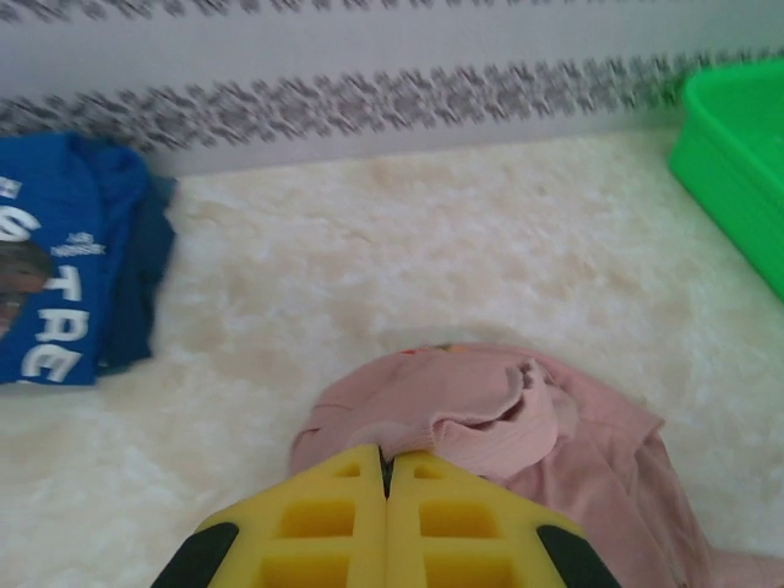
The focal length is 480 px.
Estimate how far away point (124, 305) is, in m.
0.391
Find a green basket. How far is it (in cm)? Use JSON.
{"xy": [728, 156], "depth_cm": 49.4}
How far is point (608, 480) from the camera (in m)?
0.352
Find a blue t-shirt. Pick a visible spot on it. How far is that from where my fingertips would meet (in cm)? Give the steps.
Where the fingertips would meet: pixel (388, 474), depth: about 9.4 cm
Blue t-shirt: pixel (71, 189), depth: about 38.0 cm
Forward = object depth - fingertip depth = 38.0 - 9.4 = 28.6 cm
Right of the fingertips: about -25.0 cm
Down from the fingertips: about -12.1 cm
Straight-line distance = sqrt(forward^2 + right^2 + down^2) = sqrt(28.6^2 + (-25.0)^2 + (-12.1)^2) = 39.9 cm
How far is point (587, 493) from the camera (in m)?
0.346
